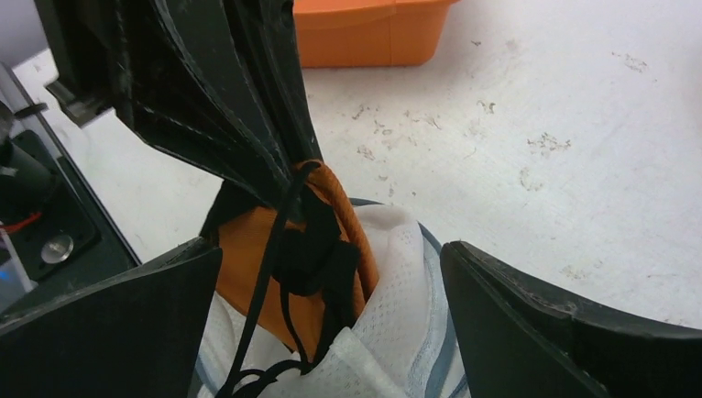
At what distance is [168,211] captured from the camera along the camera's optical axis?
384 millimetres

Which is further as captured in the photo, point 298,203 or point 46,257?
point 46,257

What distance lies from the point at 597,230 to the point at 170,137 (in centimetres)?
33.1

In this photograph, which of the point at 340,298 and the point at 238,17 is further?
the point at 340,298

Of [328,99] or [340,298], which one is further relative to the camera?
[328,99]

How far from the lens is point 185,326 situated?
11.5 centimetres

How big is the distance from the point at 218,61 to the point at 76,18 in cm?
4.5

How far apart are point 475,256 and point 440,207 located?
0.240 m

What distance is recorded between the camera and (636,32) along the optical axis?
43.7 cm

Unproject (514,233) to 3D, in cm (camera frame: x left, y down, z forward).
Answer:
(-13.7, 2.9, 33.8)

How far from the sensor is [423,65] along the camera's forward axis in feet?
1.459

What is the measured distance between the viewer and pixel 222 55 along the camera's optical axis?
0.115 m

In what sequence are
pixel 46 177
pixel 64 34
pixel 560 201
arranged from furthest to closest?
pixel 46 177 > pixel 560 201 > pixel 64 34

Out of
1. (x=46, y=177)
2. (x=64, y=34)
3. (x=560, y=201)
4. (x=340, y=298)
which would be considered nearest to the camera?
(x=64, y=34)

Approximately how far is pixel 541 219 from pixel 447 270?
0.771ft

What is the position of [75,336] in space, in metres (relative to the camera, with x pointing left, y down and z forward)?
(0.047, 0.024, 0.066)

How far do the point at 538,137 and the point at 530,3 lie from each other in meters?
0.202

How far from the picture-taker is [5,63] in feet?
1.741

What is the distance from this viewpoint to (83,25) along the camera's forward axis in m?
0.116

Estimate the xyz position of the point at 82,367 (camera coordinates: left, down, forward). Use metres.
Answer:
(0.048, 0.030, 0.068)

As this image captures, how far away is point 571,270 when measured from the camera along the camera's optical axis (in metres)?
0.319

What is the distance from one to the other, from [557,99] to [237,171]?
362mm

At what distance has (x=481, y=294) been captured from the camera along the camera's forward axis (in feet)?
0.361
